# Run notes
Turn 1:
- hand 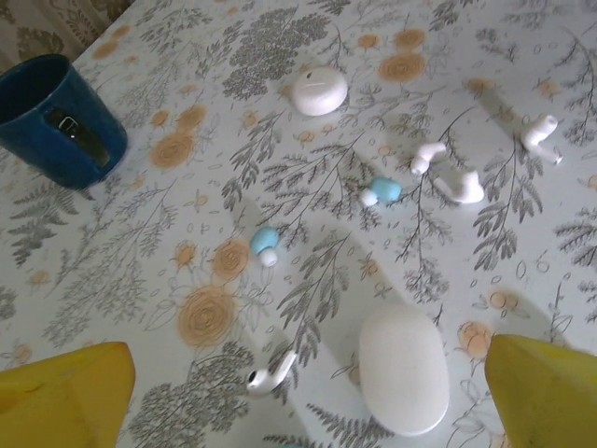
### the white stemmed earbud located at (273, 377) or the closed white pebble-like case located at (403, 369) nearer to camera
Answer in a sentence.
The closer one is the closed white pebble-like case.

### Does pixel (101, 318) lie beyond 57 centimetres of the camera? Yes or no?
no

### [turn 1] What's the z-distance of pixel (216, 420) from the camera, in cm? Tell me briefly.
20.2 centimetres.

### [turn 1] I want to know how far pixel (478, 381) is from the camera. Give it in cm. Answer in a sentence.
It's about 18.0 centimetres away.

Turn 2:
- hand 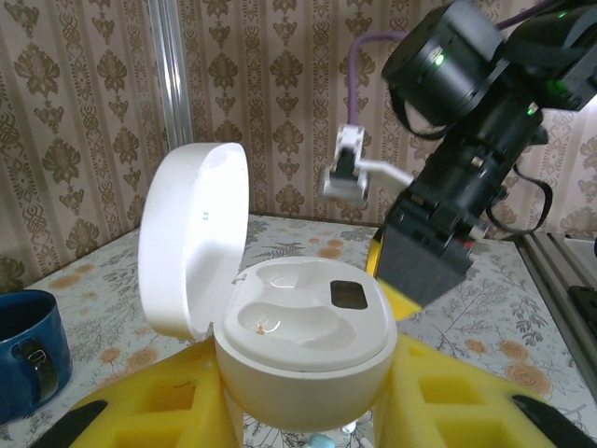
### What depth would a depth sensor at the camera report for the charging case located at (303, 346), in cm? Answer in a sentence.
I'd estimate 7.0 centimetres.

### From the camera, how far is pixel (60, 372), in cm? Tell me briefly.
Approximately 34.0 centimetres.

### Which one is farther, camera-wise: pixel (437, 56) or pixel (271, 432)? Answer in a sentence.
I'd go with pixel (271, 432).

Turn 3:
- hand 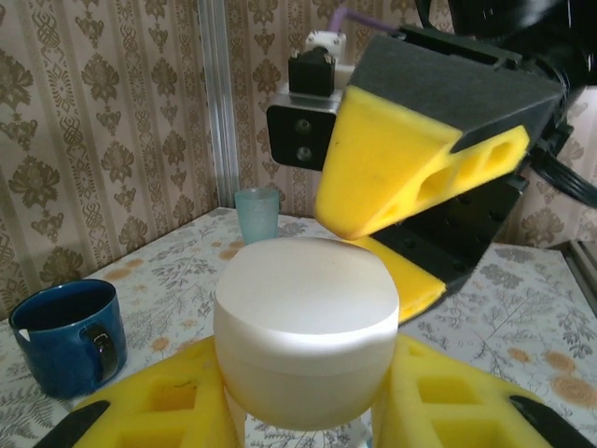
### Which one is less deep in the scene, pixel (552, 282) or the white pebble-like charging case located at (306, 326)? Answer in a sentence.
It's the white pebble-like charging case located at (306, 326).

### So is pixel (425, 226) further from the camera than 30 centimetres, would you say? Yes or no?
no

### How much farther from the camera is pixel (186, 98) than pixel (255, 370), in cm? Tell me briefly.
About 69.9 centimetres.

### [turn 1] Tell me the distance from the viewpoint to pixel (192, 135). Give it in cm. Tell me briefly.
34.2 centimetres, roughly.

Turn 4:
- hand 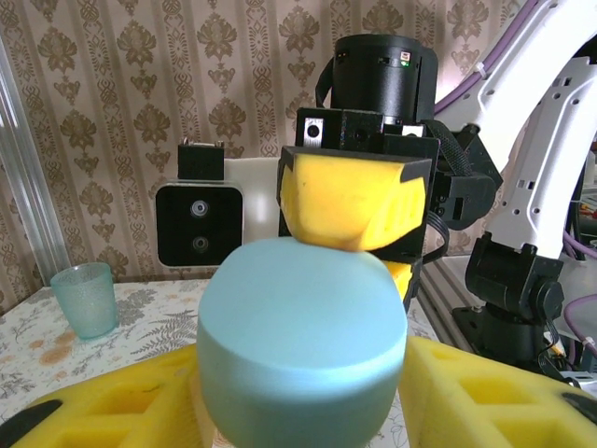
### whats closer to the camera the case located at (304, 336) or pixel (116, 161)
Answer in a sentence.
I'd say the case located at (304, 336).

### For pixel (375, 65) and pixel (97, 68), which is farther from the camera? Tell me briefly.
Pixel (97, 68), I'd say.

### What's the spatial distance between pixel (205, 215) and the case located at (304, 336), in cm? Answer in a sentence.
I get 11.8 centimetres.

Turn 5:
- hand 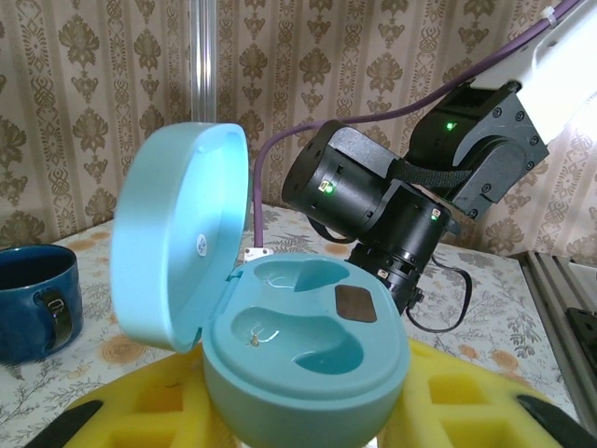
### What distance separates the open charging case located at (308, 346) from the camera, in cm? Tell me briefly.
Maybe 7.0 centimetres.

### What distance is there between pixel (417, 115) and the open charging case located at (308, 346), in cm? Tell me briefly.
Straight line: 69.9 centimetres.

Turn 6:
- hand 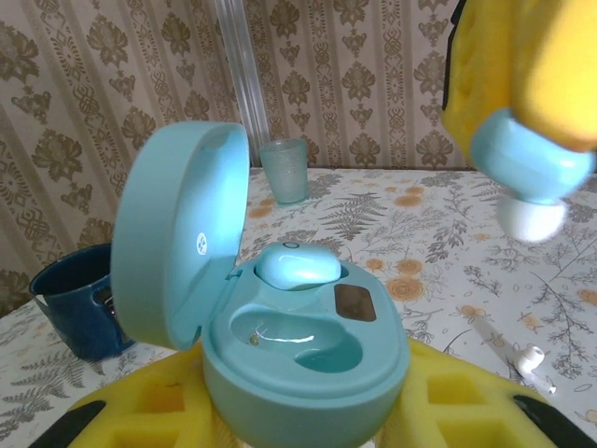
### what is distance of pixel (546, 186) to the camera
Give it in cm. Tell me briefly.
7.3 centimetres.

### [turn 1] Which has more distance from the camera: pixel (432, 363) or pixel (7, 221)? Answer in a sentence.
The more distant is pixel (7, 221).

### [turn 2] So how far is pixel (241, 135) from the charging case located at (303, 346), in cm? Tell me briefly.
Approximately 77.1 centimetres.

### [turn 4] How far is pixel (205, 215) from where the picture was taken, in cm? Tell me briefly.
Depth: 17.3 centimetres.

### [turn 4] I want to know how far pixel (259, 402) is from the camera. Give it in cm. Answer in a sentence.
Its depth is about 6.5 centimetres.

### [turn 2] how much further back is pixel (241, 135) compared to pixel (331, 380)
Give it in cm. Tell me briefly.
Around 73.5 centimetres, I think.

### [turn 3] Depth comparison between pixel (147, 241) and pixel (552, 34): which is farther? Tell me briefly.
Looks like pixel (147, 241).

